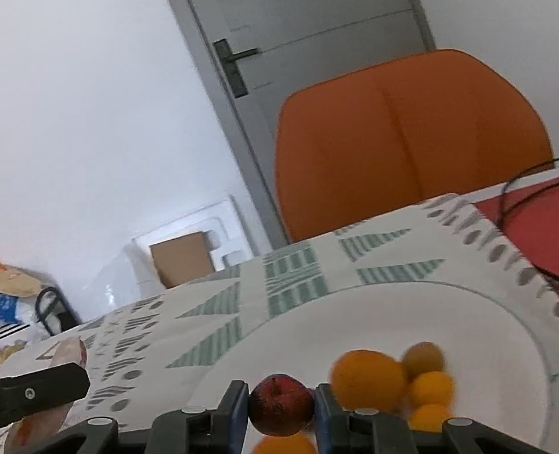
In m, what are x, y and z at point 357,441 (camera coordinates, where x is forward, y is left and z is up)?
(0.087, -0.017, -0.047)

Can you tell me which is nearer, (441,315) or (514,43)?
(441,315)

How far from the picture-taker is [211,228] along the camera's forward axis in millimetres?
1742

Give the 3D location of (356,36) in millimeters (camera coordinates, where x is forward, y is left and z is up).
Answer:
(1525, -286, 733)

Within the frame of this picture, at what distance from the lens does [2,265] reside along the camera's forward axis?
70.57 inches

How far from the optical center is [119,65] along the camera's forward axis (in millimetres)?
1545

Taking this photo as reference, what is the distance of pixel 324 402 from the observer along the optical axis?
108 millimetres

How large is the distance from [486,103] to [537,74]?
1.528ft

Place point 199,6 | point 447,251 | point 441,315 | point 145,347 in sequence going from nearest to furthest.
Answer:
point 441,315, point 447,251, point 145,347, point 199,6

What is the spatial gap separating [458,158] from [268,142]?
3.402 ft

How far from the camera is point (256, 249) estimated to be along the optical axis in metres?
1.789

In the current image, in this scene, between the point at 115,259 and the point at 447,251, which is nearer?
the point at 447,251

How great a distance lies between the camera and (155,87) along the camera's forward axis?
62.21 inches

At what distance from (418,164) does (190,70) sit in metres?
1.130

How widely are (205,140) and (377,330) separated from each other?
1.485 m

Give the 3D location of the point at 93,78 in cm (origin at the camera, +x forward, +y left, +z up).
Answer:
(155.4, 73.1, 61.4)

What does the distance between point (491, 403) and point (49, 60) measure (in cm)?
186.8

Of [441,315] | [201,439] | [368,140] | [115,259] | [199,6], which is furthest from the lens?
[115,259]

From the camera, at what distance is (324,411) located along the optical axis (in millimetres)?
102

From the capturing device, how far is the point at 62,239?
176.8 cm

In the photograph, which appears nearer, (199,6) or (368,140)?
(368,140)

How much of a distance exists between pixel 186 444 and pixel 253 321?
0.994 feet

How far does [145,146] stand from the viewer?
1.656 metres
